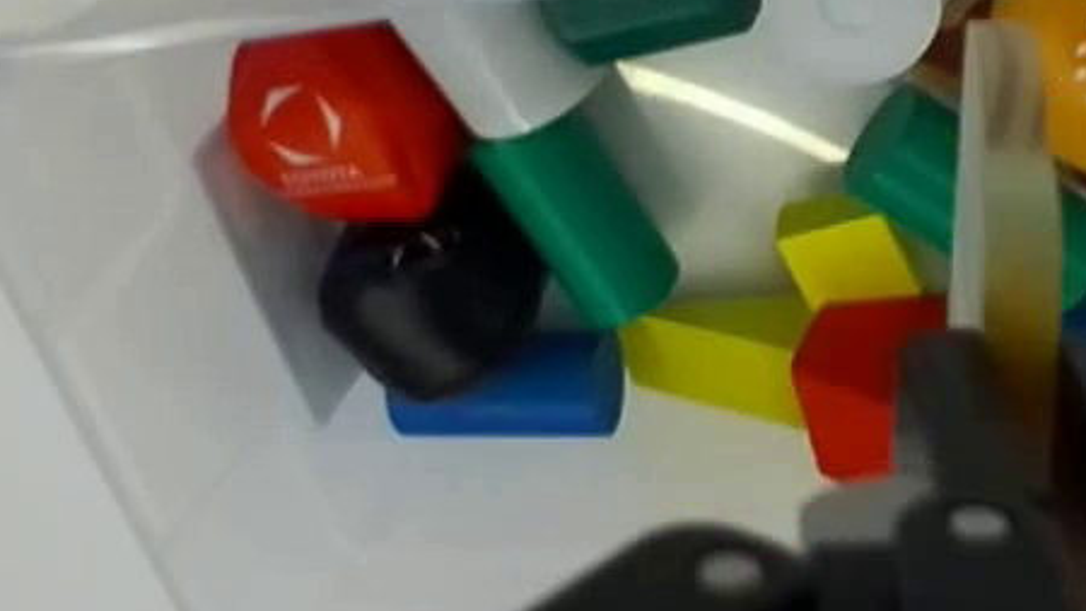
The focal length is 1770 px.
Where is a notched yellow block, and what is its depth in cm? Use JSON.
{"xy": [703, 344], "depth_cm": 44.8}
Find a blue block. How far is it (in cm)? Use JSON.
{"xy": [551, 392], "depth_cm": 44.3}
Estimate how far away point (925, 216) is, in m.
0.41
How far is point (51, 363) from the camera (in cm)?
37.0
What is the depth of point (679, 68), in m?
0.43
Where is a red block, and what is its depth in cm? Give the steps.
Location: (339, 114)
Opposite edges: (225, 123), (459, 123)
Size in the image = 459 - 225 = 234 px
Actual size: about 5.2 cm
Depth = focal length * actual size / size in the image = 1770 * 5.2 / 234 = 39.3 cm
